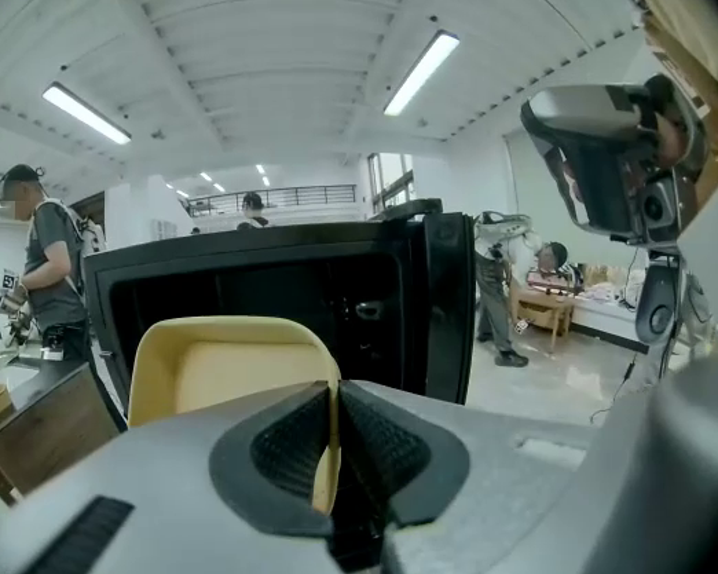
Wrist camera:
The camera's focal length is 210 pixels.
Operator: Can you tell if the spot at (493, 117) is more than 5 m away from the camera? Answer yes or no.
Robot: no
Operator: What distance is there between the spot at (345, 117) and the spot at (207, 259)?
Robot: approximately 3.20 m
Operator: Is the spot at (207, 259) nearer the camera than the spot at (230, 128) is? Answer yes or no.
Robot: yes
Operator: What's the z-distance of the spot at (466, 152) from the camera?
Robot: approximately 2.94 m
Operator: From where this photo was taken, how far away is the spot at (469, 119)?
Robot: approximately 2.46 m
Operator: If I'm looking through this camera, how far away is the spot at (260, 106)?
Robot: approximately 1.80 m
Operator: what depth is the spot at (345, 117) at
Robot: approximately 2.37 m
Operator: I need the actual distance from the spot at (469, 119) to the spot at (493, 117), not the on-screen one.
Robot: approximately 0.36 m
